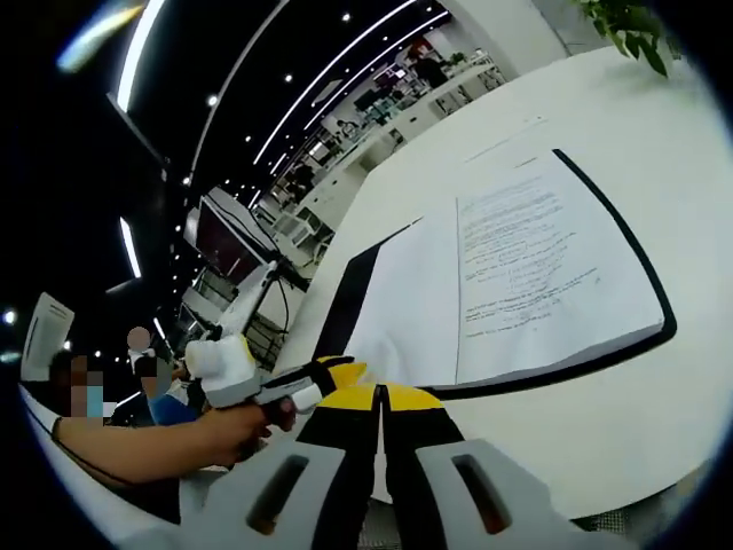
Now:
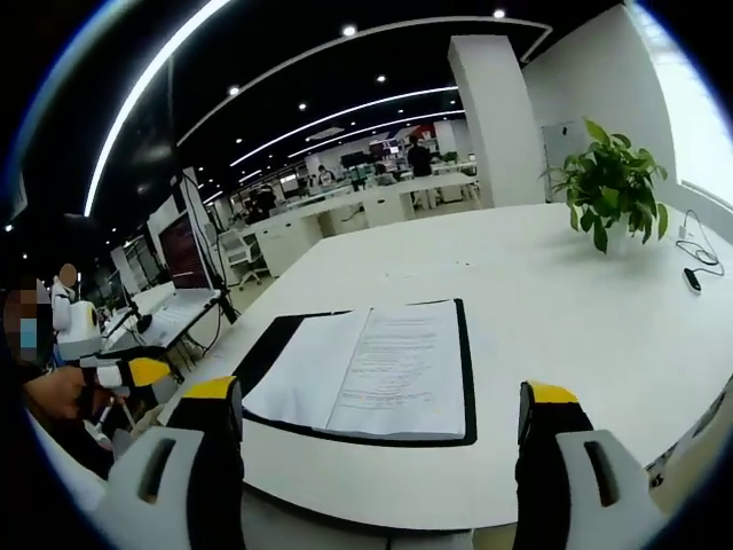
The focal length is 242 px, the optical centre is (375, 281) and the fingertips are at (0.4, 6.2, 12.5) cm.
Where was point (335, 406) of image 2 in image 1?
[459, 341]
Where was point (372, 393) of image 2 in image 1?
[509, 300]
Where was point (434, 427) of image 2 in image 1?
[625, 322]
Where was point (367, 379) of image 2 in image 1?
[492, 282]
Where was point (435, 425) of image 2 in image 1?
[623, 318]
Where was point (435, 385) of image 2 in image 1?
[595, 254]
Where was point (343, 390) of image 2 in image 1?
[463, 311]
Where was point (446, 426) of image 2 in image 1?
[639, 314]
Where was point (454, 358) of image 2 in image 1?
[597, 209]
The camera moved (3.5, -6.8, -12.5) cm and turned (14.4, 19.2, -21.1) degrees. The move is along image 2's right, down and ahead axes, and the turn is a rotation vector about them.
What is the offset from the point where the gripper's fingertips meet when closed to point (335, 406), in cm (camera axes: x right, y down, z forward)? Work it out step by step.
Match in image 1: (459, 341)
Lens distortion: too large to triangulate
Estimated depth ≈ 32.2 cm
Right of the camera ≈ -6.1 cm
Down from the camera ≈ 18.6 cm
Offset = (right, down, depth) - fingertips = (-6.1, 18.6, 32.2) - (0.4, 6.2, 12.5) = (-6.5, 12.4, 19.7) cm
Between the fingers? no
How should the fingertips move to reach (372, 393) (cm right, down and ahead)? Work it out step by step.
Match in image 1: (509, 300)
Lens distortion: too large to triangulate
Estimated depth ≈ 33.0 cm
Right of the camera ≈ -0.4 cm
Down from the camera ≈ 16.6 cm
Offset = (right, down, depth) - fingertips = (-0.4, 16.6, 33.0) - (0.4, 6.2, 12.5) = (-0.8, 10.4, 20.5) cm
Between the fingers? no
